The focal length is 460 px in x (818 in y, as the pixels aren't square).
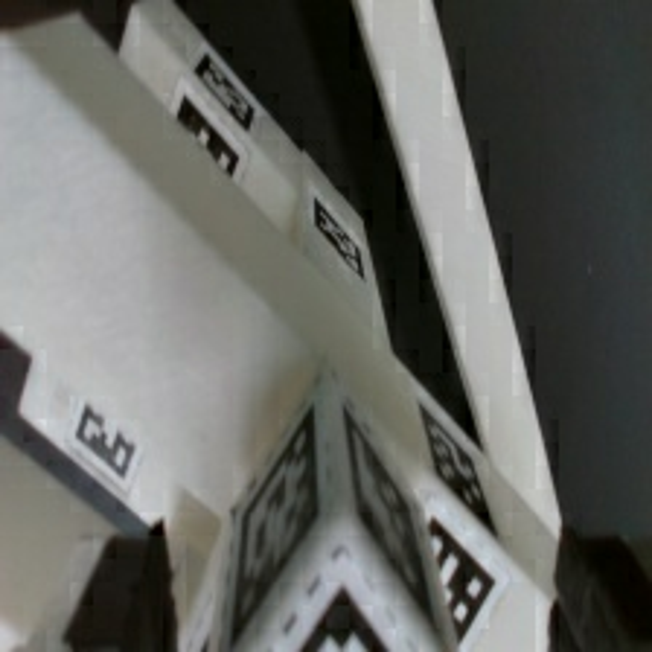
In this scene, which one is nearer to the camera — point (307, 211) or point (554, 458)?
point (307, 211)

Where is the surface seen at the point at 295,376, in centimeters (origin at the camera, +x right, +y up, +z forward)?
(-0.8, -0.7, 9.8)

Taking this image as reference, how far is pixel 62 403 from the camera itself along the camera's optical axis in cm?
17.0

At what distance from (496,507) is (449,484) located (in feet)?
0.061

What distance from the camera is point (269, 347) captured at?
0.315 feet

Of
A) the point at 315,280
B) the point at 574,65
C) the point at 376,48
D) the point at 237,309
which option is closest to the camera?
the point at 237,309

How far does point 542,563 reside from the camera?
0.123 metres

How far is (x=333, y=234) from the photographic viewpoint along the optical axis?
0.522 ft

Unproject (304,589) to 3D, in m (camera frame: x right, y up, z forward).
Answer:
(-0.004, -0.022, 0.067)

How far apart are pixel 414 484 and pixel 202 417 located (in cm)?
4.9

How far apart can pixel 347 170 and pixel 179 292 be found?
0.346ft

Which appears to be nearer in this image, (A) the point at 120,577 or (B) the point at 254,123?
(A) the point at 120,577

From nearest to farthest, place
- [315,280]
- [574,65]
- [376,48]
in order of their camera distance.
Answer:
[315,280]
[376,48]
[574,65]

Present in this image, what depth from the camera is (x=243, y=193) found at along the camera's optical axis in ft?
0.375

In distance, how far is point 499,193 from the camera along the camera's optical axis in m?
0.192

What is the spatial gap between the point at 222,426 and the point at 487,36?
0.137 metres

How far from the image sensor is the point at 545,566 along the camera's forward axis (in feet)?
0.407

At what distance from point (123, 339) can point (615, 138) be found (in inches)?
7.51

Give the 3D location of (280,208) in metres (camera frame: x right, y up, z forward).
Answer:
(-0.017, 0.022, 0.160)

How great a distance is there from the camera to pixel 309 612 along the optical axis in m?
0.068

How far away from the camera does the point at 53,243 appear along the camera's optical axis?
0.088 metres

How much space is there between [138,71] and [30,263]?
72mm

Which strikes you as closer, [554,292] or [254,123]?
[254,123]
